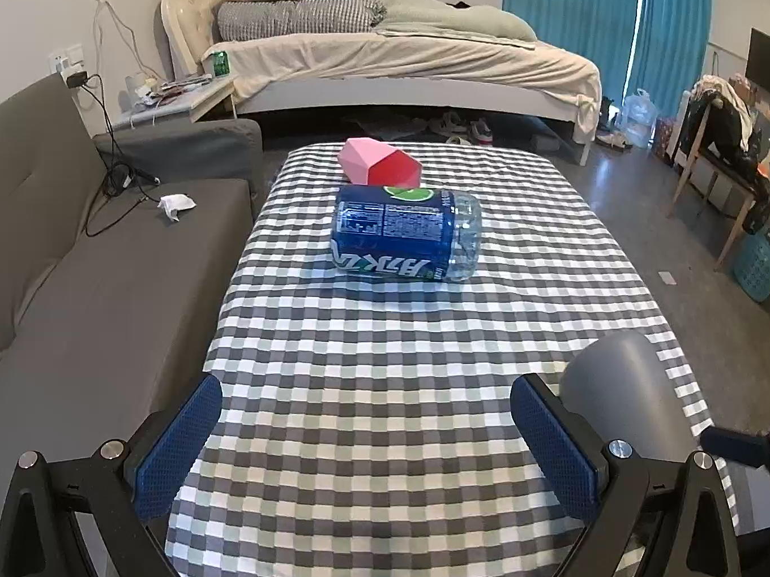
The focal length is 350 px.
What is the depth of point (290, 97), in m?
1.433
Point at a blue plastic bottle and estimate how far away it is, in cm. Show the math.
Position in the image: (393, 232)
Edges: (332, 225), (480, 238)
Apparent size = sqrt((480 - 332)^2 + (238 - 225)^2) = 149 px
True size ≈ 11.0 cm
Distance from the camera = focal length * true size / apparent size = 350 * 11.0 / 149 = 25.8 cm
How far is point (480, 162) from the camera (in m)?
0.451
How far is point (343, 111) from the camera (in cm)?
191.0
